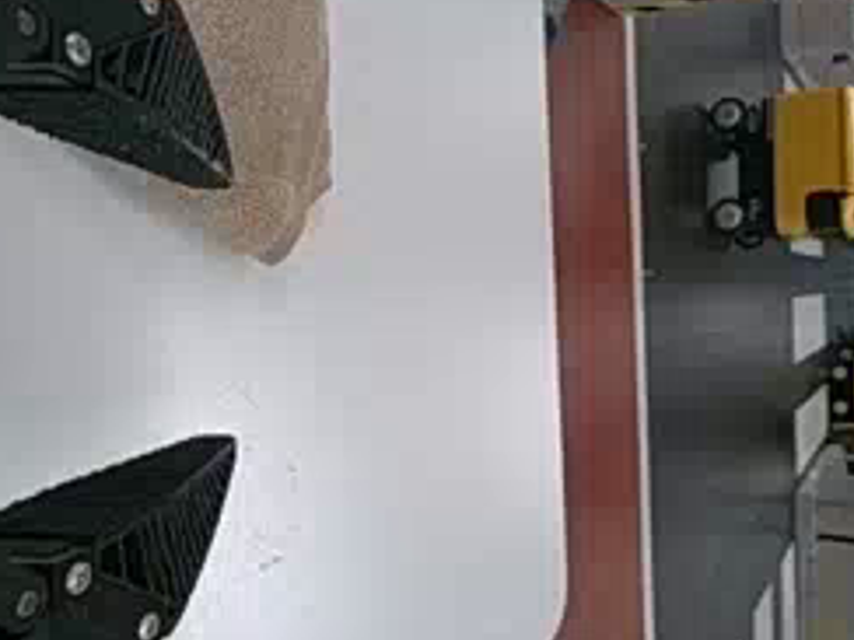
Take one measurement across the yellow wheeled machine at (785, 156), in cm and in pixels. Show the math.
Real span ≈ 72.7 cm
Opposite edges: (782, 94), (789, 237)
Apparent span = √((789 - 782)² + (237 - 94)²) = 143 px
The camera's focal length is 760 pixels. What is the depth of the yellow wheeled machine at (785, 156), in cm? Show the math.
Distance from the camera = focal length · real span / apparent span = 760 · 72.7 / 143 = 386.4 cm
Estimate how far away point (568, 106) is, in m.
2.569
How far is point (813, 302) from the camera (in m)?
7.551
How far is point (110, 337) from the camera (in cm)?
25.7
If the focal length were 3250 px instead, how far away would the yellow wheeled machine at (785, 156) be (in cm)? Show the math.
Distance from the camera = focal length · real span / apparent span = 3250 · 72.7 / 143 = 1652.3 cm
